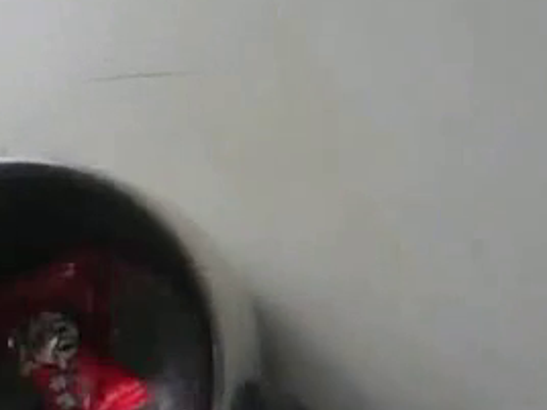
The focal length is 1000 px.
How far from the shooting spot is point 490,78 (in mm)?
229

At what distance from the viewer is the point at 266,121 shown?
0.230 meters

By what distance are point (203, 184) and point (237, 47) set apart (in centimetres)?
3.3

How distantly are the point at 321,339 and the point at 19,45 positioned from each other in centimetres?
9.8

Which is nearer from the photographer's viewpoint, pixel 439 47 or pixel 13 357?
pixel 13 357

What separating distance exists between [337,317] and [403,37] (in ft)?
0.210

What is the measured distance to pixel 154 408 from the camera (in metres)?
0.205

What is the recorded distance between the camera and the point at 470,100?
0.749ft

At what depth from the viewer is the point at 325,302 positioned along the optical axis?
8.84 inches

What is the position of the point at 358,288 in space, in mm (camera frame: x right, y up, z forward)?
(18, -18, 225)

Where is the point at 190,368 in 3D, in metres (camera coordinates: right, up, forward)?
(-0.017, -0.033, 0.206)

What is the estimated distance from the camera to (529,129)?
0.227 metres

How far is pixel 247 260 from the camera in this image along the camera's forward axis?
226mm

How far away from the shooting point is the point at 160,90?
232 mm

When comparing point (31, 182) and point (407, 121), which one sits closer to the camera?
point (31, 182)

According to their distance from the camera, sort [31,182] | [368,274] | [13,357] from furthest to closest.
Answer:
[368,274]
[13,357]
[31,182]

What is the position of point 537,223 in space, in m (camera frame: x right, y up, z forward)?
(0.056, -0.004, 0.225)

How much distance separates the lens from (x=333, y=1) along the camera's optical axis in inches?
9.14

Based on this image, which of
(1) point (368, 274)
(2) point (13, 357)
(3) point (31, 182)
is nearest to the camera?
(3) point (31, 182)

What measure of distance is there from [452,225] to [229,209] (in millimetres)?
48

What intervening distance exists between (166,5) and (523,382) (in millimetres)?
114

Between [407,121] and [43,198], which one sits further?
[407,121]
